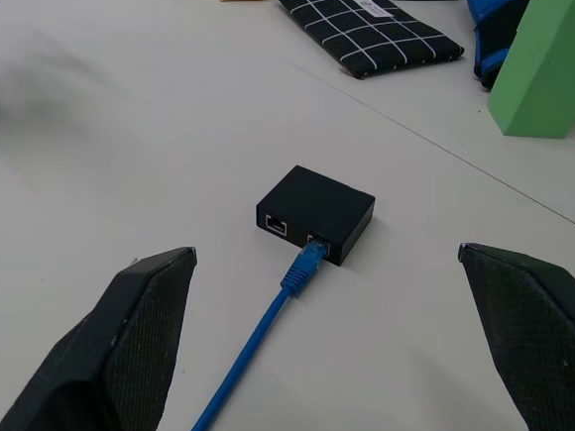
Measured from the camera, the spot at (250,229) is 23.0cm away.
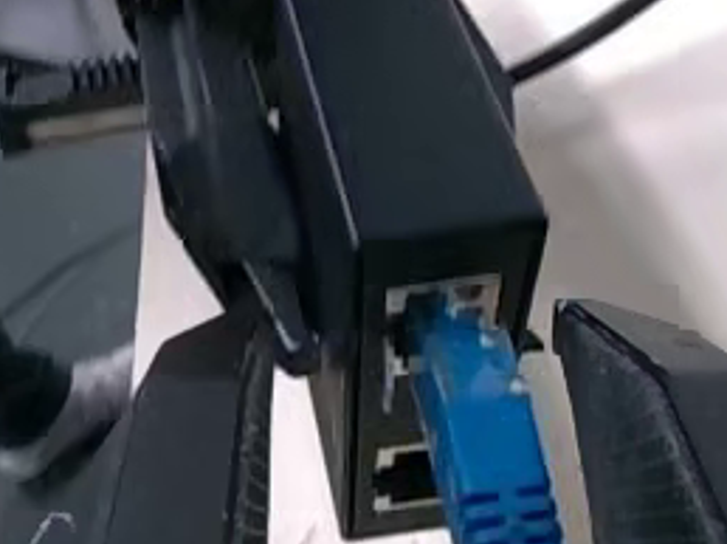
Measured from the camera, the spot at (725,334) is 22.4cm away.
